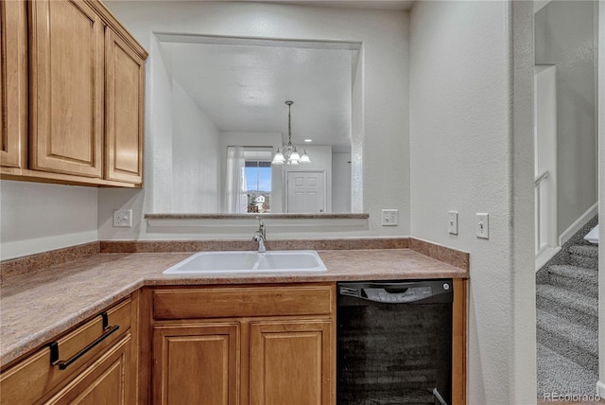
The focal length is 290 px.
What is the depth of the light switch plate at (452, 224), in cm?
149.0
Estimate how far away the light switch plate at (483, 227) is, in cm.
125.7
